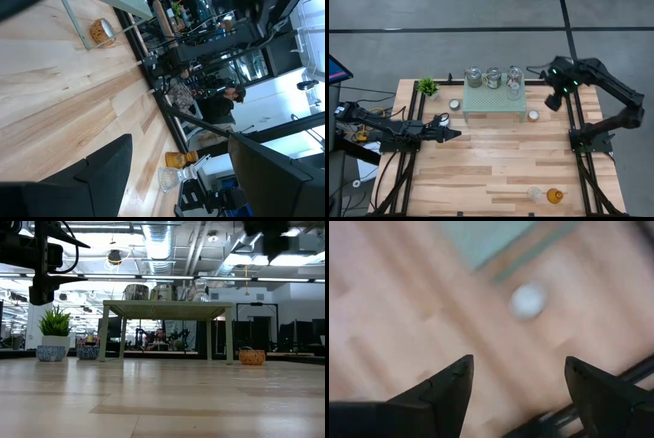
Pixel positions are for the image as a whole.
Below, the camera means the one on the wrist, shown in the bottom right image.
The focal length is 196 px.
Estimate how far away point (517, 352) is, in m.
0.378
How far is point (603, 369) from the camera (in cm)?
36.6
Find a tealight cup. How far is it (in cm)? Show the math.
Pixel: (526, 300)
Edges: (516, 289), (539, 313)
Size in the image = sqrt((539 - 516)**2 + (313 - 289)**2) = 33 px
Actual size ~ 5.8 cm
Depth = focal length * actual size / size in the image = 196 * 5.8 / 33 = 34.4 cm
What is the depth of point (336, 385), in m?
0.426
